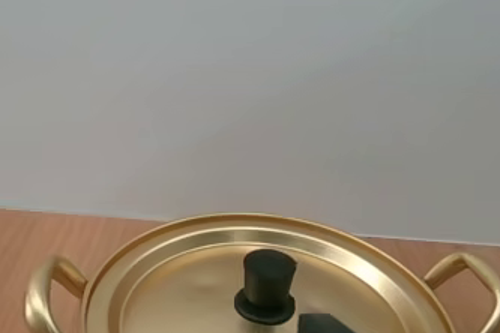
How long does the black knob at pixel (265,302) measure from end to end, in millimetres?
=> About 31 millimetres
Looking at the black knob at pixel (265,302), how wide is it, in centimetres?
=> About 2.0 centimetres
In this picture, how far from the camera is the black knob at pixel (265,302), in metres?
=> About 0.247 metres
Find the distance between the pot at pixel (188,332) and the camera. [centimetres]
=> About 24.5 centimetres
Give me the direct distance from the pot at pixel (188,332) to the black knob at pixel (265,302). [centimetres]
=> About 3.5 centimetres
